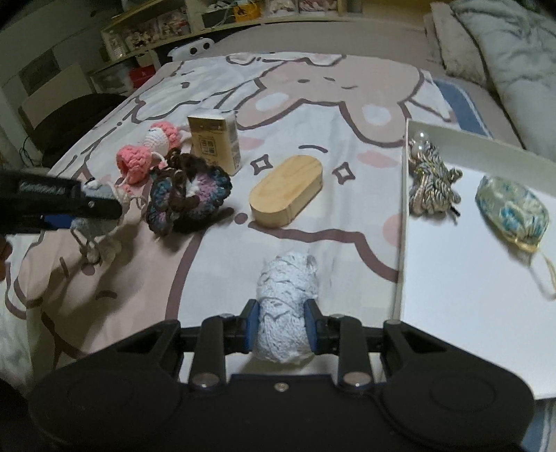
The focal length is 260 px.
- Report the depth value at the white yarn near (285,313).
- 12.2 cm
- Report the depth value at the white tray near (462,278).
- 18.4 cm
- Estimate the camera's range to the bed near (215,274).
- 21.8 cm
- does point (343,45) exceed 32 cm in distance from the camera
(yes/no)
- Yes
